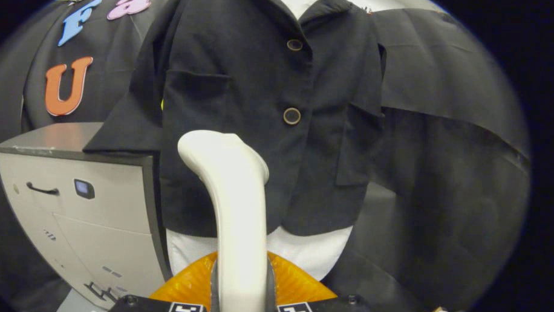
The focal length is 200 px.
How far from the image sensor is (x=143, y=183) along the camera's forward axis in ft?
0.75

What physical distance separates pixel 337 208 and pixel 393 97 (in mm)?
685

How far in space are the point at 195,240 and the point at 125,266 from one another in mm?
264

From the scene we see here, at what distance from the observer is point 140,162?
21.7 cm

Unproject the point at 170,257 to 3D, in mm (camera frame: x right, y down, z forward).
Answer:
(-166, 186, 238)

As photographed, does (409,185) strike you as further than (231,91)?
Yes

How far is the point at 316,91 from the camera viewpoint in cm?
25.7

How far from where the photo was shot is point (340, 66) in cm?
26.9

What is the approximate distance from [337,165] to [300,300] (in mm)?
239

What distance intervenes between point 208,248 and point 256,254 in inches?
7.74

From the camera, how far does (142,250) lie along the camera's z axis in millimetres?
264

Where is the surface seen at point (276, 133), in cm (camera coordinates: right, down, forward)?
(0.0, -3.3, 24.9)

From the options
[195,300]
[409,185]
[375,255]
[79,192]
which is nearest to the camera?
[195,300]

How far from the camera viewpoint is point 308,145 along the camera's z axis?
10.47 inches

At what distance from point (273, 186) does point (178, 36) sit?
0.907 feet

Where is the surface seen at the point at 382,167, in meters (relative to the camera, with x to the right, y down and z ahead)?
(0.522, 0.050, 0.853)

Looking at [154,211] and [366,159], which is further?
[366,159]

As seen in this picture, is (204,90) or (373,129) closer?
(204,90)

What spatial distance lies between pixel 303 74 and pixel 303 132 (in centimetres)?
9.3

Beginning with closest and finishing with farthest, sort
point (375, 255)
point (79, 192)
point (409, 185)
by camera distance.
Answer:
point (79, 192) → point (409, 185) → point (375, 255)

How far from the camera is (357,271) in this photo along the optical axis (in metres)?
0.87

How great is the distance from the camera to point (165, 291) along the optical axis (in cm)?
6.2

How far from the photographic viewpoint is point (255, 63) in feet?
0.74
